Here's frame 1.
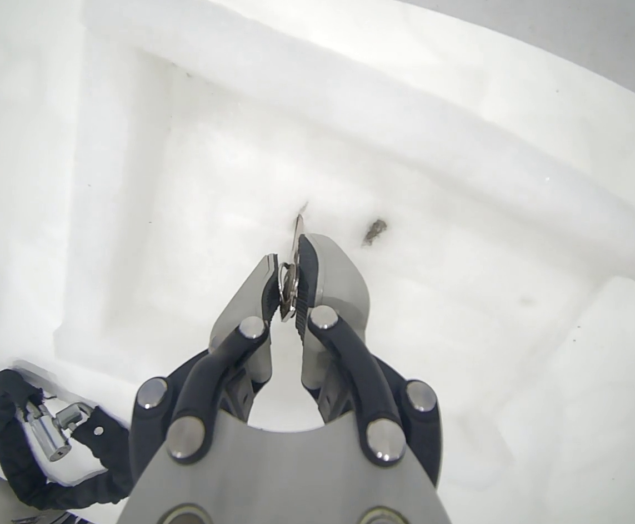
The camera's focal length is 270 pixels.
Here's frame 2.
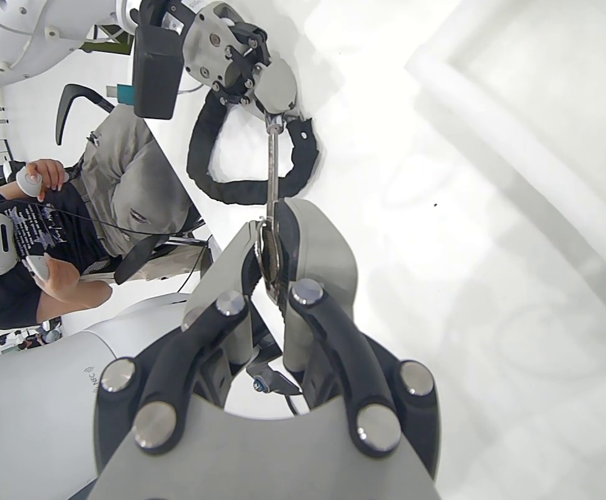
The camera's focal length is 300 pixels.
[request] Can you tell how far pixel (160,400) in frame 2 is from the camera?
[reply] Roughly 62 millimeters
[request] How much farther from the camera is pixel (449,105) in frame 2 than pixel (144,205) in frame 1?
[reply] 37 millimeters
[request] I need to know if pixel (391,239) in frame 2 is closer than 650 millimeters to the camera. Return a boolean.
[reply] True
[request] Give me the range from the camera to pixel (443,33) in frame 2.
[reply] Roughly 189 millimeters
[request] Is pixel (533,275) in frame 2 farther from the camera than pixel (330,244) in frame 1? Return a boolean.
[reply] True
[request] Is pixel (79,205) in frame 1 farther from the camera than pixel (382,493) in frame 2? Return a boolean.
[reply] True
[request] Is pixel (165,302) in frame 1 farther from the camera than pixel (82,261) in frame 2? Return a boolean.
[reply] False
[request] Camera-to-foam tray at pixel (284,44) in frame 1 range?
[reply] Roughly 127 millimeters
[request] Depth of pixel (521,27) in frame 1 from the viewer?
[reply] Roughly 117 millimeters
